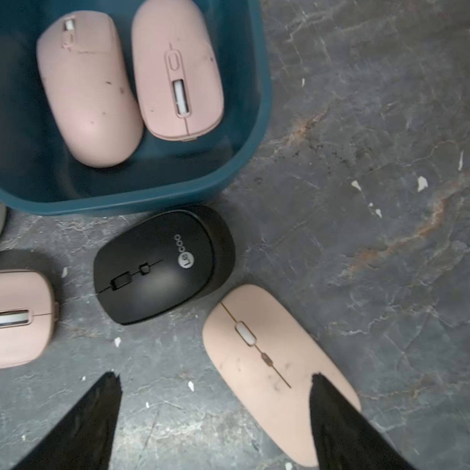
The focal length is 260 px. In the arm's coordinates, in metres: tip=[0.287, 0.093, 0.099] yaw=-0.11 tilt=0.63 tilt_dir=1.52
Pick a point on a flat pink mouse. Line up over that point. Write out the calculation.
Flat pink mouse: at (261, 358)
Spot straight below the gripper: (223, 342)
Gap right in the picture ≈ 0.023 m
Gap up in the picture ≈ -0.008 m
Picture right, in the arm's axes = (cos(yaw), sin(yaw)) = (cos(-0.11), sin(-0.11)) = (0.994, -0.110)
Picture up, in the arm's axes = (-sin(yaw), cos(yaw)) = (0.110, 0.994)
Move = gap right × picture right + gap up × picture up = 0.023 × (0.994, -0.110) + (-0.008) × (0.110, 0.994) = (0.022, -0.010) m
Goal = tip + move = (0.287, 0.093) + (0.022, -0.010) = (0.309, 0.083) m
Length of the move = √(0.022² + (-0.010)²) = 0.024 m
Lined up before the move (within 0.02 m)? 0.024 ≥ 0.02, so no
